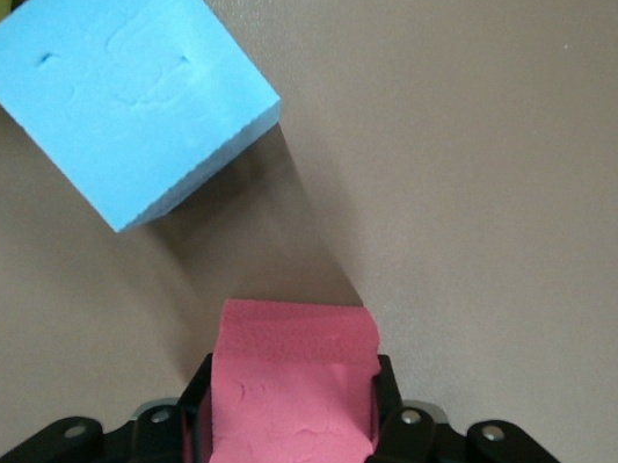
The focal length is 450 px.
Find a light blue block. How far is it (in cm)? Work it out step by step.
Location: (118, 71)
Opposite edges: (42, 149), (212, 13)
Span in the image = √((212 − 42)² + (149 − 13)²) = 218 px
Actual span ≈ 5.9 cm
Depth = focal length × actual span / span in the image = 450 × 5.9 / 218 = 12.2 cm
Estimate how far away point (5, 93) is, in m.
0.118
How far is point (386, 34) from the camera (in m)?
0.184
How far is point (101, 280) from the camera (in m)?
0.183
